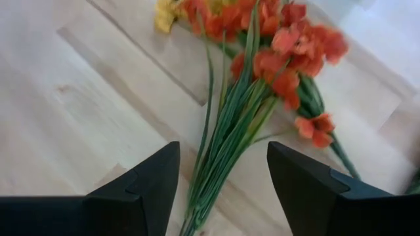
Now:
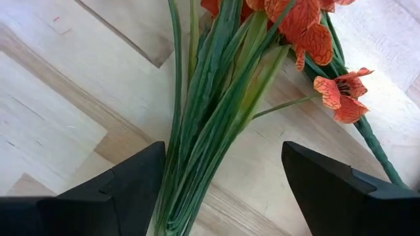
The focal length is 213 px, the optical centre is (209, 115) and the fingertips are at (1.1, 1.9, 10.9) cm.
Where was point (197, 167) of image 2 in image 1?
[219, 166]
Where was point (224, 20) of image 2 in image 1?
[241, 80]
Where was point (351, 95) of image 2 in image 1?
[323, 129]
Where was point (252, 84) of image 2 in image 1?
[256, 117]
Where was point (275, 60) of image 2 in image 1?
[271, 104]
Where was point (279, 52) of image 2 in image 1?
[273, 100]
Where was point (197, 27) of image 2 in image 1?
[226, 82]
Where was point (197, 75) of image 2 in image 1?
[225, 109]
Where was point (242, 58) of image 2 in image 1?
[251, 101]
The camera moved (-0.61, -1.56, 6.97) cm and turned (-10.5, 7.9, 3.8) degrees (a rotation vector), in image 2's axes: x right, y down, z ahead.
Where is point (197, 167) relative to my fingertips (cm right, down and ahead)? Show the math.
In image 1: (219, 166)
Lens distortion: small
Without the rotation = (219, 166) rotated by (10.5, -7.9, -3.8) degrees = (192, 126)
Disparity in y = 126 - 167 = -41 px
Pixels from centre = 126 - 115 = 11 px
Depth = (focal length * move down - pixels from centre * move ahead) / disparity = (213 * (-1.56) - 11 * 6.97) / (-41) = (-332.28 - 76.67) / (-41) = -408.95 / (-41) = 10.0 cm
Right of the camera = (x - centre x) * depth / focal length = (197 - 209) * 10.0 / 213 = -0.6 cm
Down from the camera = (y - centre y) * depth / focal length = (167 - 115) * 10.0 / 213 = 2.4 cm
From the fingertips = (right, down, depth) - fingertips = (-0.6, 2.4, 10.0) - (1.1, 1.9, 10.9) = (-1.7, 0.5, -0.9) cm
Between the fingers? yes
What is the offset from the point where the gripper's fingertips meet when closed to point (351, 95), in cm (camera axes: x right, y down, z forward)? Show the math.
In image 1: (323, 129)
Lens distortion: small
Without the rotation = (323, 129) rotated by (10.5, -7.9, -3.8) degrees = (288, 84)
Disparity in x = 288 - 351 = -63 px
Pixels from centre = 288 - 209 = 79 px
Depth = (focal length * move right - pixels from centre * move ahead) / disparity = (213 * (-0.61) - 79 * 6.97) / (-63) = (-129.93 - 550.63) / (-63) = -680.56 / (-63) = 10.8 cm
Right of the camera = (x - centre x) * depth / focal length = (351 - 209) * 10.8 / 213 = 7.2 cm
Down from the camera = (y - centre y) * depth / focal length = (95 - 115) * 10.8 / 213 = -1.0 cm
From the fingertips = (right, down, depth) - fingertips = (7.2, -1.0, 10.8) - (1.1, 1.9, 10.9) = (6.1, -2.9, -0.1) cm
Between the fingers? no
